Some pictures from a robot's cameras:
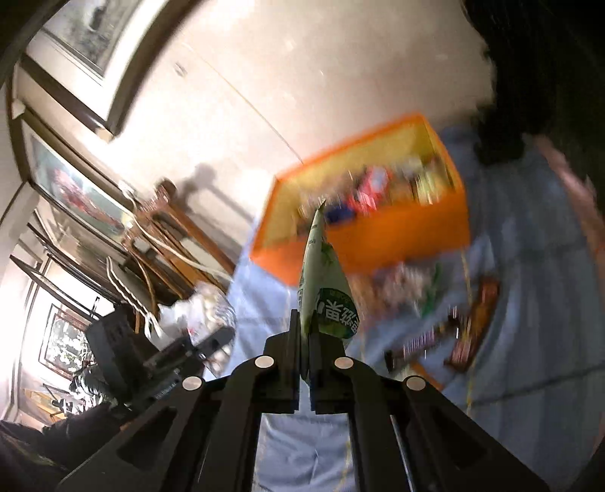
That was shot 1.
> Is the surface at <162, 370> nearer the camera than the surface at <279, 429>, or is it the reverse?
surface at <162, 370>
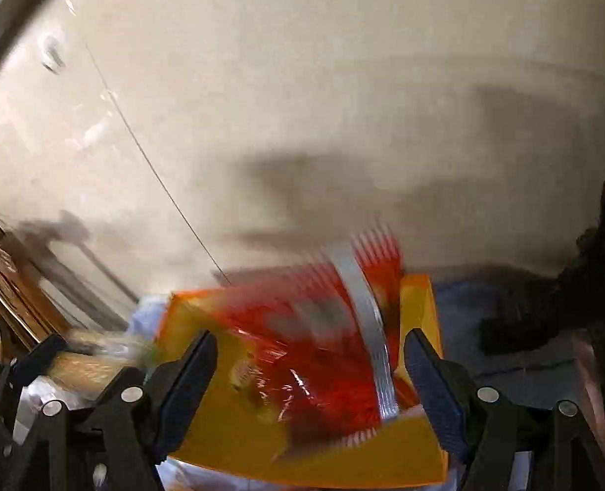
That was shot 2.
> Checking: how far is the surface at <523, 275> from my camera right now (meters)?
0.316
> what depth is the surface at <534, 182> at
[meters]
0.229
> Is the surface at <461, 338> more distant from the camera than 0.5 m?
Nope
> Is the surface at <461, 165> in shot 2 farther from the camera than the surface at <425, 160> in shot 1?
Nope
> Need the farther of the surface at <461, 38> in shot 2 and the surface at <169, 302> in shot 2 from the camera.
surface at <169, 302> in shot 2
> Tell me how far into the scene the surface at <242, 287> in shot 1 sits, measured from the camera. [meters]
0.536
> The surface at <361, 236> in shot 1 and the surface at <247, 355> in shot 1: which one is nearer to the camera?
surface at <361, 236> in shot 1
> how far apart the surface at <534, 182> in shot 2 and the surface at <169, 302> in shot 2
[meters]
0.431
